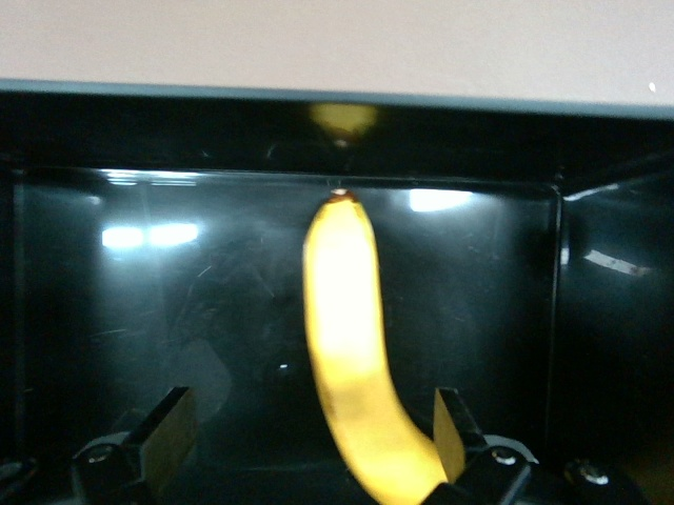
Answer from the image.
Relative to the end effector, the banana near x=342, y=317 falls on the right.
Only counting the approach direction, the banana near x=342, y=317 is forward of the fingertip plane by 2.7 cm.
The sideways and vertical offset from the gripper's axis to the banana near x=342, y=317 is 1.1 cm to the right and 3.2 cm up.
